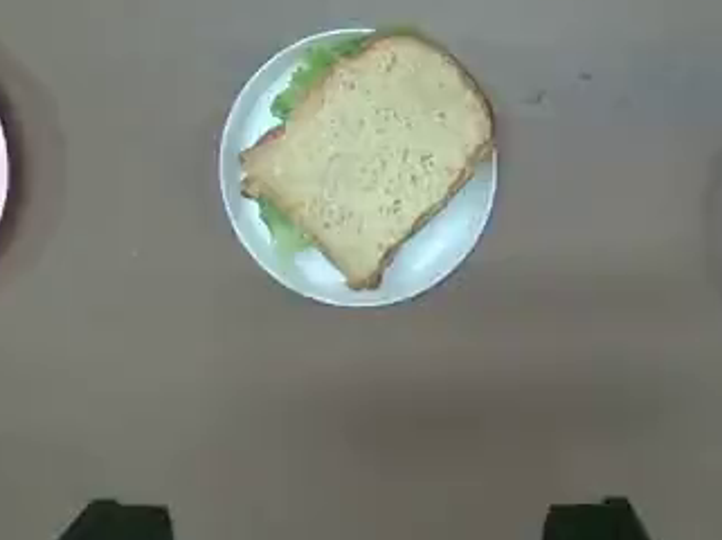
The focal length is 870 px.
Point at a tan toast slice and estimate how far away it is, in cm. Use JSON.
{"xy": [390, 133], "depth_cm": 52.8}
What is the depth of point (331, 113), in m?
0.532
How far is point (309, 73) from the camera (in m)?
0.573
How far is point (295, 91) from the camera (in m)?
0.568
